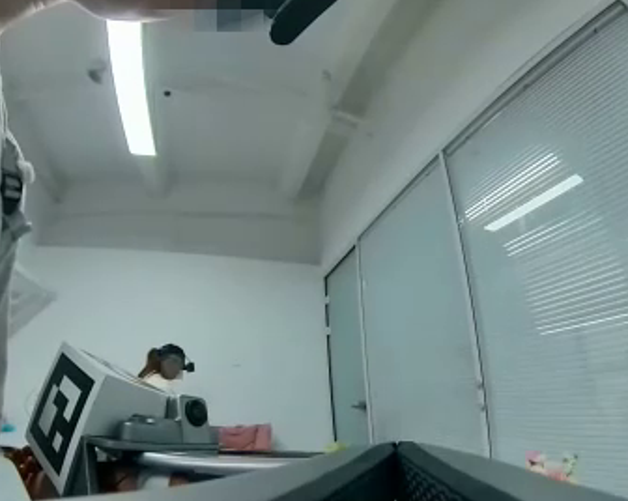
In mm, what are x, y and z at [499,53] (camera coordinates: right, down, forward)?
(827, -1049, 1114)

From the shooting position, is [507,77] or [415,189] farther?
[415,189]

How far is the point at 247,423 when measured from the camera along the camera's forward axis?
252.6 cm

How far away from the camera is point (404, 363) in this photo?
1536 millimetres

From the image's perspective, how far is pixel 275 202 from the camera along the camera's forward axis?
3593 mm

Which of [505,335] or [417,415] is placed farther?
[417,415]

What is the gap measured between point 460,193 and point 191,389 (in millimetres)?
2855

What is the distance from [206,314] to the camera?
2.922 metres

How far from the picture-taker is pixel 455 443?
1010 millimetres

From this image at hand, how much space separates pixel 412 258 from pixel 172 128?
274.2cm

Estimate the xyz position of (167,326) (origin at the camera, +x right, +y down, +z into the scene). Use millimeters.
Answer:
(-1517, 701, 2825)

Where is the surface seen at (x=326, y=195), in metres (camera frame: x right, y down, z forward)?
(0.133, -0.664, 3.497)

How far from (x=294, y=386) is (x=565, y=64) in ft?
10.375

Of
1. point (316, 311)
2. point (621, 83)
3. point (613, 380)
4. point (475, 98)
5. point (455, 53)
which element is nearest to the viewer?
point (613, 380)

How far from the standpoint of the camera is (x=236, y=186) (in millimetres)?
3598

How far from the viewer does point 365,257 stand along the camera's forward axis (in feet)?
7.477

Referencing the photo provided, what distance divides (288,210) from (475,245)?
2.682 m

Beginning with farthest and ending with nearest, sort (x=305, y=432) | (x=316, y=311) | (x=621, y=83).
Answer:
(x=316, y=311)
(x=305, y=432)
(x=621, y=83)

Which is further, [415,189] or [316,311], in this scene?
[316,311]

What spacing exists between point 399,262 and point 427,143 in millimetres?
770

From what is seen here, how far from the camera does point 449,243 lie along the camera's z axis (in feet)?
4.289

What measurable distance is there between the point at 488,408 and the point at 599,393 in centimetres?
49.0

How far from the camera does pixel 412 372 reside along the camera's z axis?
4.729ft
